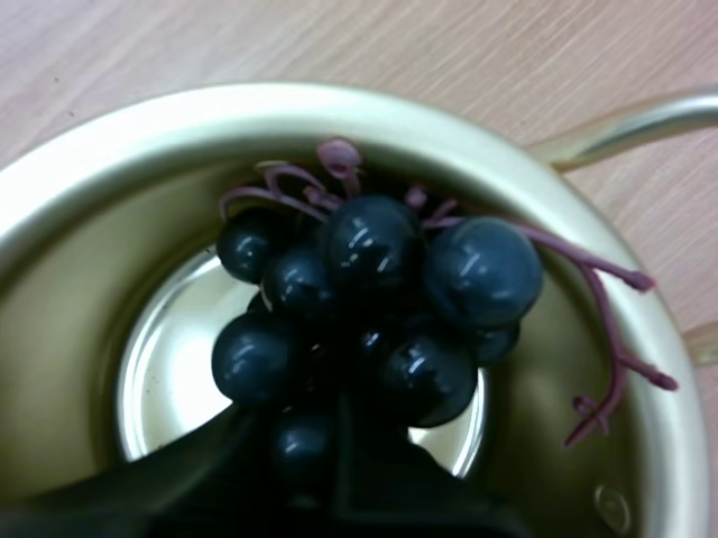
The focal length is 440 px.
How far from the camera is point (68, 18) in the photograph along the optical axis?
129 millimetres

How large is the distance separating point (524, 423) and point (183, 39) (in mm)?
157

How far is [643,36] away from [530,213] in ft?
0.394

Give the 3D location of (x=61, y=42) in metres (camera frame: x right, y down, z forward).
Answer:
(-0.090, -0.070, 0.130)

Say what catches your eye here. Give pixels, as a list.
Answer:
- grapes [370, 304]

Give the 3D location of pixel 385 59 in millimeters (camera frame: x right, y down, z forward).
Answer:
(8, -69, 139)

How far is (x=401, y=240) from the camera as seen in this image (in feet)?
0.249

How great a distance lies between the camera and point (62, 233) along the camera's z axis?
75 mm

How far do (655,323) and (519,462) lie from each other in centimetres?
7.7

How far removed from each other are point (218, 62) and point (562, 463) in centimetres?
15.4

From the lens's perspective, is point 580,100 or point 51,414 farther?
point 580,100

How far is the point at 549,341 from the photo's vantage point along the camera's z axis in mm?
108

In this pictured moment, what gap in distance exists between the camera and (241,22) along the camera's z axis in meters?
0.134

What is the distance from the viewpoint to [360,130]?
7.2 cm

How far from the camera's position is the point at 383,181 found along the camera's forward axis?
8.0 centimetres

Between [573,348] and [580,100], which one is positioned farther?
[580,100]

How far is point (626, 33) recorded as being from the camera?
0.476ft

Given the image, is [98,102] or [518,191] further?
[98,102]
